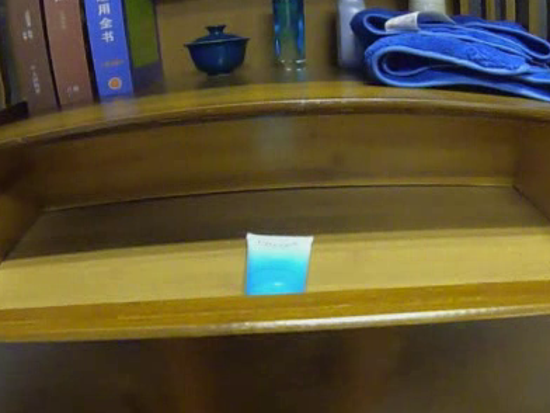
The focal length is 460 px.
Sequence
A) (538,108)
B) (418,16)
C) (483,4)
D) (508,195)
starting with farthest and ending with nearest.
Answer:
(483,4)
(508,195)
(418,16)
(538,108)

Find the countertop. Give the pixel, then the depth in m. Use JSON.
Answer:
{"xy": [163, 107], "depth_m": 0.302}

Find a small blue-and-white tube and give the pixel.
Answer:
[275, 261]

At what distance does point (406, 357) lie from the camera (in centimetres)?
10.2

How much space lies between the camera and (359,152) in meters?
0.387

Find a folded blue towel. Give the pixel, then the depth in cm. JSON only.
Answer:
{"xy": [463, 56], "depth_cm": 31.4}

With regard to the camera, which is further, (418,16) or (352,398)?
(418,16)

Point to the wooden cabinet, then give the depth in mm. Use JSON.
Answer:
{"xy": [275, 142], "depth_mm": 383}

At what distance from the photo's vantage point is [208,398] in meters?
0.106

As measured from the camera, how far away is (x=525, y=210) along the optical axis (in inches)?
14.02

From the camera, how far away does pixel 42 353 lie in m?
0.101

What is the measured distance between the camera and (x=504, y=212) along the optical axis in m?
0.351

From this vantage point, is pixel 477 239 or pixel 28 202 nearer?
pixel 477 239

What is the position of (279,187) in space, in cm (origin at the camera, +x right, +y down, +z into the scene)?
(0.4, -2.0, 40.3)

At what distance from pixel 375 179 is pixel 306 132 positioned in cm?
7.7

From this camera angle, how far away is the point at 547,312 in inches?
3.84

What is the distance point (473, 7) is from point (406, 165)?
0.322m

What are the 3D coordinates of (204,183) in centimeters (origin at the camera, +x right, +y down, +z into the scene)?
(-6.1, -2.5, 40.0)

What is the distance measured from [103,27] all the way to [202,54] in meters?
0.116

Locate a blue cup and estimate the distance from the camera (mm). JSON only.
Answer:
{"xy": [215, 51], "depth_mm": 482}

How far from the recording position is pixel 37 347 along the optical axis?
0.100m

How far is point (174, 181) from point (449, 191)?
0.240 meters
